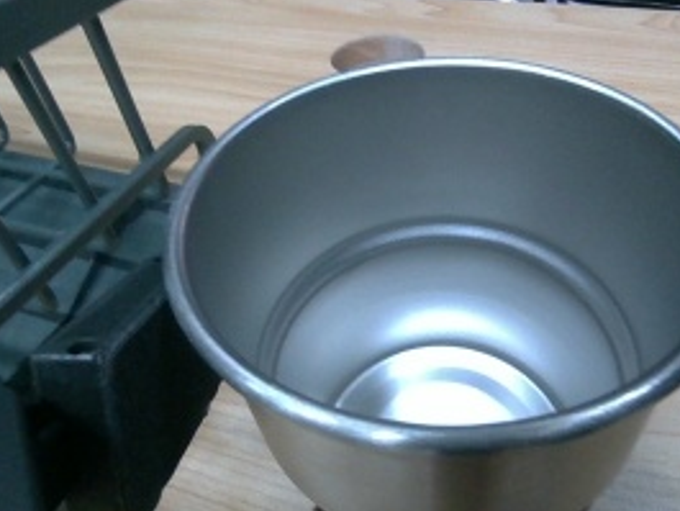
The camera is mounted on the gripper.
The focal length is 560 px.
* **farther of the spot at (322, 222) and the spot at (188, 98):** the spot at (188, 98)
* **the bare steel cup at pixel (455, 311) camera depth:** 11.7 centimeters
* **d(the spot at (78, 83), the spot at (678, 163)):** 31.2 centimeters
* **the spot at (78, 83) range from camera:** 31.0 centimeters
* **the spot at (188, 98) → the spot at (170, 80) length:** 2.5 centimeters
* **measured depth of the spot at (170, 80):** 30.1 centimeters
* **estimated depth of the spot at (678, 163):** 7.3 centimeters
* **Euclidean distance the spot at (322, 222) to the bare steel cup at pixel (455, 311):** 3.6 centimeters
